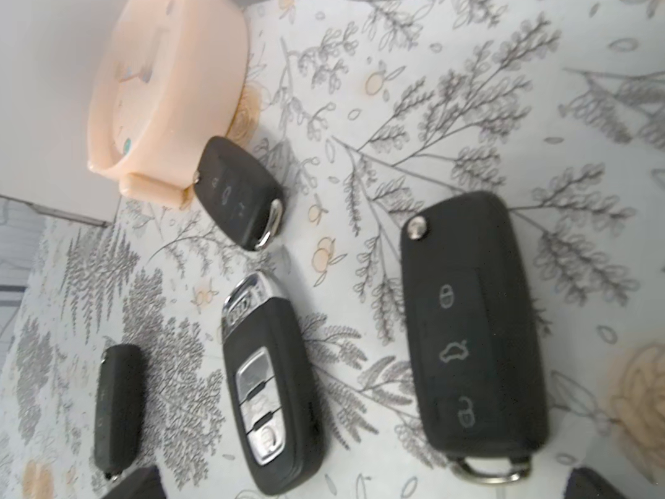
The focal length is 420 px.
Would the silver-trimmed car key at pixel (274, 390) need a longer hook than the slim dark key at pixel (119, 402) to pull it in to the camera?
no
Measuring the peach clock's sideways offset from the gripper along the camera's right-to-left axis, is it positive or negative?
positive
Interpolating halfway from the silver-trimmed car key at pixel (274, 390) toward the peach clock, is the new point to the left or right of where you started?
left
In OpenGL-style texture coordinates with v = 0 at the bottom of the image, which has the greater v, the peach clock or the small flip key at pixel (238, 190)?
the peach clock
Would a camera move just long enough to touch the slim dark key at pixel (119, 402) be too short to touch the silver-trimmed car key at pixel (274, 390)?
no
